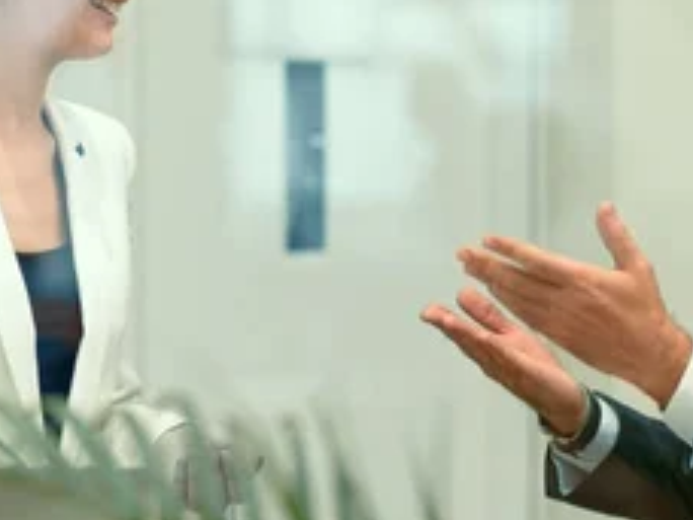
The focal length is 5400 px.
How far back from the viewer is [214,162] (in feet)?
16.7

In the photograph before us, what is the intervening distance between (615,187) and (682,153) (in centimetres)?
7

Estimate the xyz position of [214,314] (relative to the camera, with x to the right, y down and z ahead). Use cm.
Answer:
(-13, 5, 511)

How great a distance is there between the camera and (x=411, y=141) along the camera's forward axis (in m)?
5.04

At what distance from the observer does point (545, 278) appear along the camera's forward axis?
4.99 metres

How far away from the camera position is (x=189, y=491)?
16.3ft

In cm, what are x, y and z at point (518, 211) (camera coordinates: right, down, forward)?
(16, -5, 500)

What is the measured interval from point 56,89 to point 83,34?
0.06 meters

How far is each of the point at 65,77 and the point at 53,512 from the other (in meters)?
0.63

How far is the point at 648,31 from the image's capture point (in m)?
4.94

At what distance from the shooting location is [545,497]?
4.96 m

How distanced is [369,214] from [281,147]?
0.11m

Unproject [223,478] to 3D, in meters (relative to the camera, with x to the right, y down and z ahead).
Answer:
(-0.11, 0.20, 4.97)

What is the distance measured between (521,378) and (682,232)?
199mm

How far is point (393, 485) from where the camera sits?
5.07 meters

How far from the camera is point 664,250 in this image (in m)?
4.91

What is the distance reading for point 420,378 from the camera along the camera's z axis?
503 centimetres

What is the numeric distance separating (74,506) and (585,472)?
0.56 meters
